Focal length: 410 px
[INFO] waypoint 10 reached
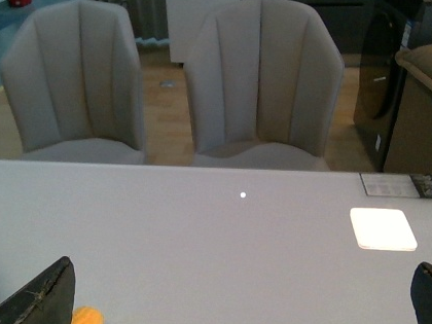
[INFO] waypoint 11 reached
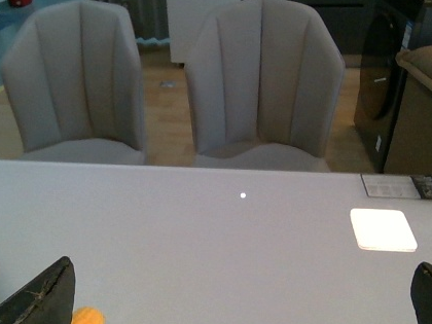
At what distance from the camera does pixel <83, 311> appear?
~0.4 meters
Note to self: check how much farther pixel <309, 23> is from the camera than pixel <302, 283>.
~0.6 meters
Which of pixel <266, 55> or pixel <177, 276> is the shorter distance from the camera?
pixel <177, 276>
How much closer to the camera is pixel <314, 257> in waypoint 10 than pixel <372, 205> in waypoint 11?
0.1 meters
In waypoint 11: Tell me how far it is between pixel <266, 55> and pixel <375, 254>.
~0.8 meters
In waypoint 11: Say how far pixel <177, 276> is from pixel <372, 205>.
~0.4 meters
